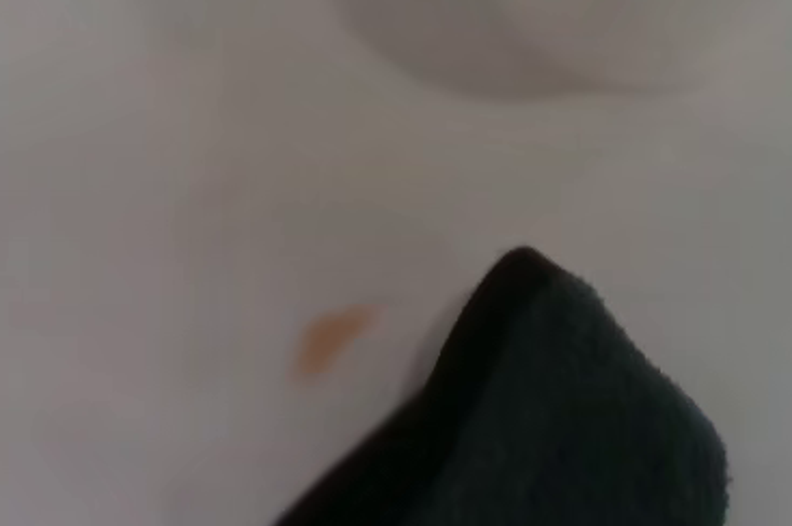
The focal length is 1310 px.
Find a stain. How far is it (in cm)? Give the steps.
Location: (333, 337)
Opposite edges: (293, 375), (355, 306)
Apparent span = √((355 − 293)² + (375 − 306)²) = 93 px
True span ≈ 1.6 cm
Depth = focal length × true span / apparent span = 1310 × 1.6 / 93 = 22.5 cm
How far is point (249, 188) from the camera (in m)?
0.244
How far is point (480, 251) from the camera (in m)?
0.234
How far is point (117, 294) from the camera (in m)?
0.236
